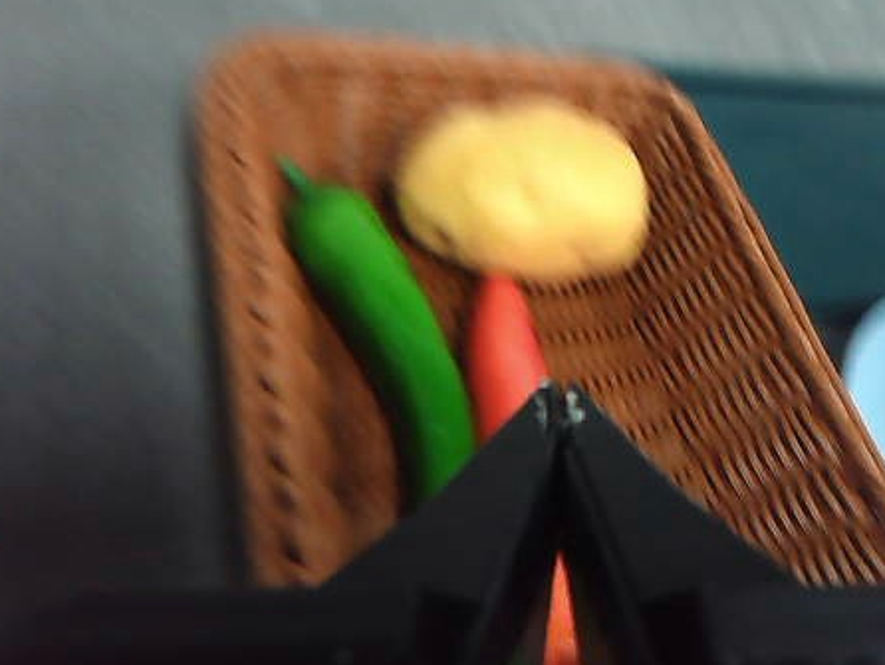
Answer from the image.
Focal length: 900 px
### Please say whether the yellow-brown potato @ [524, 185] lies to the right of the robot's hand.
No

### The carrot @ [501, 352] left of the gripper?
Yes

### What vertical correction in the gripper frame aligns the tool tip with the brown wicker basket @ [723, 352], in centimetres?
Down 8.4 centimetres

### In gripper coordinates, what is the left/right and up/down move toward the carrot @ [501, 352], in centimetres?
Left 2.0 centimetres, down 6.8 centimetres

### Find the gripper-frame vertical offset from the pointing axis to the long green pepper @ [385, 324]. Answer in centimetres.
Down 5.3 centimetres

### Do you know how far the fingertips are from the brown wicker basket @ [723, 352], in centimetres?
~21.3 centimetres

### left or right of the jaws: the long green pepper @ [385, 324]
Left

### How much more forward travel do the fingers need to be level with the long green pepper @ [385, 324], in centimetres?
~14.5 centimetres

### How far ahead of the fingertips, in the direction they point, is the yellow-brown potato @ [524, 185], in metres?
~0.180 metres

